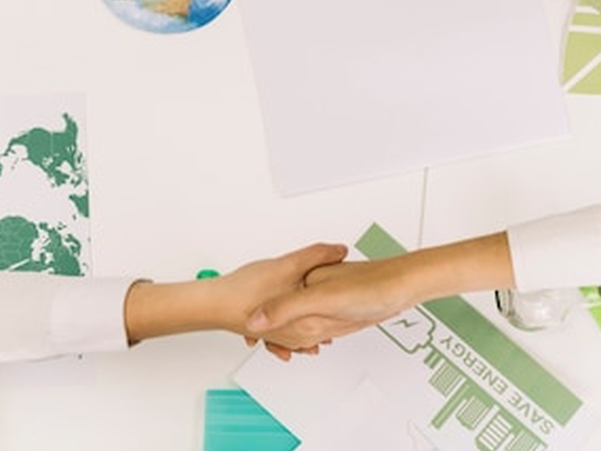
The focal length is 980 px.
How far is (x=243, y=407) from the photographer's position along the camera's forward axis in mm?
1073

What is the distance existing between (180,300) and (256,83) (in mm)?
258

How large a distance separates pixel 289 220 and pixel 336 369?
0.17 meters

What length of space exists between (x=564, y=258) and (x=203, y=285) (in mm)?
372

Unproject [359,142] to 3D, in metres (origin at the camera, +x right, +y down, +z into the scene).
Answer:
(0.07, -0.09, 1.08)

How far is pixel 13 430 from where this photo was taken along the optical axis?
1097 mm

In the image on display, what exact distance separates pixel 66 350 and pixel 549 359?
506mm

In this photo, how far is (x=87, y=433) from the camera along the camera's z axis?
3.57 feet

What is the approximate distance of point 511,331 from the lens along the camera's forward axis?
1.05m

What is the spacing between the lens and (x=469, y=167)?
3.52 feet

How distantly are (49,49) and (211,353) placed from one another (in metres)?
0.39

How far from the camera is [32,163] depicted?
1.12 metres

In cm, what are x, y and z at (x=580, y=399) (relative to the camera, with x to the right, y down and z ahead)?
(30, 19, 103)

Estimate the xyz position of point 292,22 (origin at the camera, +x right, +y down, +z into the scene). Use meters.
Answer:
(-0.01, -0.23, 1.11)

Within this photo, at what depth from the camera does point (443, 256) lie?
98 centimetres

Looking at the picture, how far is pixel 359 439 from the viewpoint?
3.43ft

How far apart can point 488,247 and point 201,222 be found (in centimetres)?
33

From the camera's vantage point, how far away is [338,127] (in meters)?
1.09
